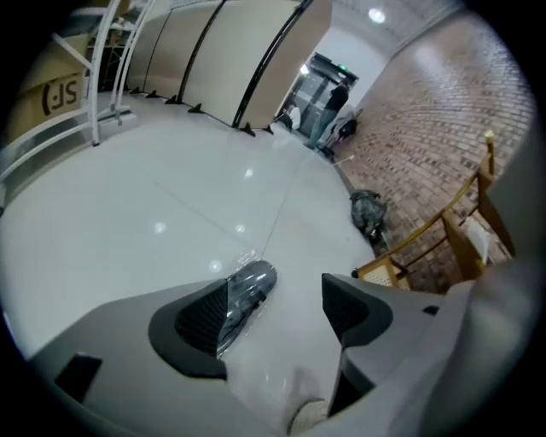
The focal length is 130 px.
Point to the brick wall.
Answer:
(426, 112)

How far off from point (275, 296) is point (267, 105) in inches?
65.46

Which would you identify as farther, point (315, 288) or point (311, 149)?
point (311, 149)

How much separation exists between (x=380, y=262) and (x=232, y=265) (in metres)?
0.544

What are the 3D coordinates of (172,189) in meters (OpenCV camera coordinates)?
(-0.328, -0.084, 0.349)

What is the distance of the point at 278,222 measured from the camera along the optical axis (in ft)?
1.630

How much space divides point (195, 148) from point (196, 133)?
0.225 meters

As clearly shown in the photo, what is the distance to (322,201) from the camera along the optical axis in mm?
864

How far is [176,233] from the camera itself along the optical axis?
0.279 metres

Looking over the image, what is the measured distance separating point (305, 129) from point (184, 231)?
221.06 inches

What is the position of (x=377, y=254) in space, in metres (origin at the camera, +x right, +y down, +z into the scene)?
(0.753, 0.285, 0.770)

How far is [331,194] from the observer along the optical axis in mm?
1088

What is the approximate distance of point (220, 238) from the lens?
336mm

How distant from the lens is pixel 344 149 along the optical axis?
2520mm

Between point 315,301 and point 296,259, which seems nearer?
point 315,301

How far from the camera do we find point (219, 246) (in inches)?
12.61

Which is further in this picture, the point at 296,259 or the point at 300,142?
the point at 300,142

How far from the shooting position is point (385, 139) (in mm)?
1233
